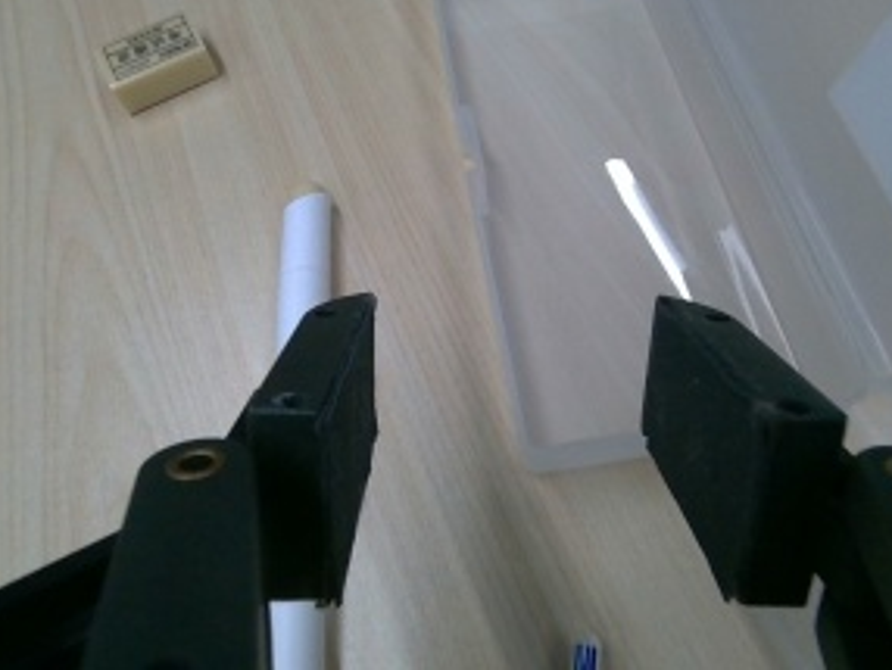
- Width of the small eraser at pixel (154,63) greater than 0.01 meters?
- yep
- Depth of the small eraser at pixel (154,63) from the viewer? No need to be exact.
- That's 21 centimeters.
